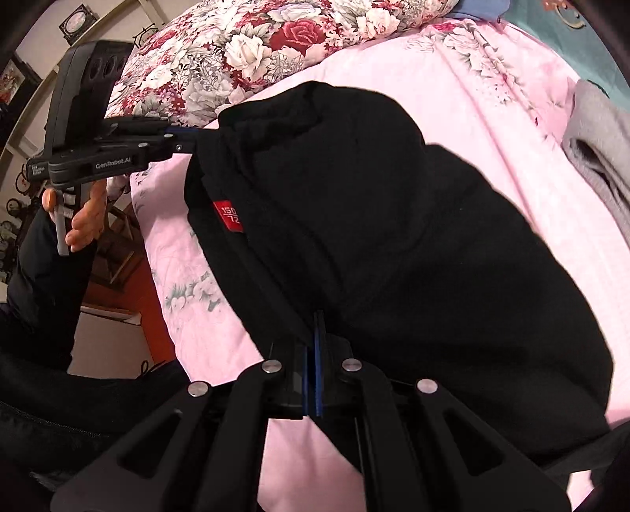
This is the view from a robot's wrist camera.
The depth at the point at <329, 268> is 15.0 cm.
Measured from the camera, the closer of the point at <297, 106> and the point at <147, 147> is the point at <147, 147>.
The estimated depth of the point at <363, 187> from the camera is 16.1 cm.
In camera coordinates, the point at <189, 115> has a depth of 26.3 cm.
